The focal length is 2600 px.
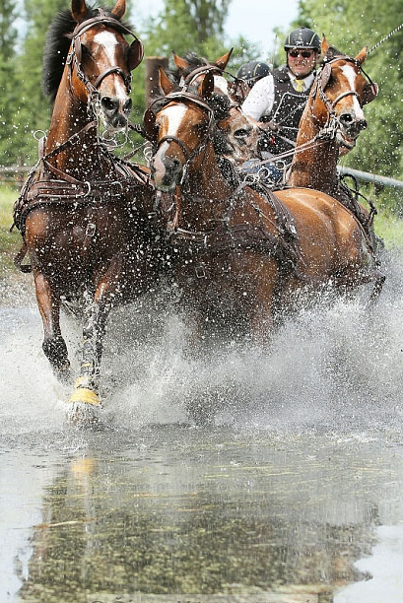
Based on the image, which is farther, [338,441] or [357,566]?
[338,441]

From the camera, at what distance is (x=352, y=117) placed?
16591 millimetres

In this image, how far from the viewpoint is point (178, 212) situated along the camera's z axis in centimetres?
1455

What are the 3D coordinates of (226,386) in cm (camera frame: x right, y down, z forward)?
(14, 50, 1526)

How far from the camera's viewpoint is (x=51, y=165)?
14.8 meters

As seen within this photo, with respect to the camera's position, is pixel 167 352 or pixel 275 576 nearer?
pixel 275 576

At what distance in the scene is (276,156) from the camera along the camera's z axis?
17.4 meters

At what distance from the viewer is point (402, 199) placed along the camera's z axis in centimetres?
3178

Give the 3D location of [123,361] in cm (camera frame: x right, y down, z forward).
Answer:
(-48, 37, 1599)

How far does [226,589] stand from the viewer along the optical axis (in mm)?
7435

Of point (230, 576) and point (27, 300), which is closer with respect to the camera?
point (230, 576)

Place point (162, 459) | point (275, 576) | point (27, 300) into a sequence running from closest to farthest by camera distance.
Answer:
point (275, 576)
point (162, 459)
point (27, 300)

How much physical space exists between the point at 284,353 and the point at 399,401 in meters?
0.76

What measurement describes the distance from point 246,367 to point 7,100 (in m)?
62.4

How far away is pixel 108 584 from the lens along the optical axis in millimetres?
7560

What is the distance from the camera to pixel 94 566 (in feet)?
26.2

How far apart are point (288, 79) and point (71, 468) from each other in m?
9.11

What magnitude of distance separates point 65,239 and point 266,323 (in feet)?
4.62

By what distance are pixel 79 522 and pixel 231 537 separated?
72 centimetres

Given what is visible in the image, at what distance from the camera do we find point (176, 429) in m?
14.1

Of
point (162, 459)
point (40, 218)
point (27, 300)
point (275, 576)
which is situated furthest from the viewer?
point (27, 300)

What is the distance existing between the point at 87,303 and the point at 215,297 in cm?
86

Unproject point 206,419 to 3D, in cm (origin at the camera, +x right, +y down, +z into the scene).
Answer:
(3, 66, 1460)
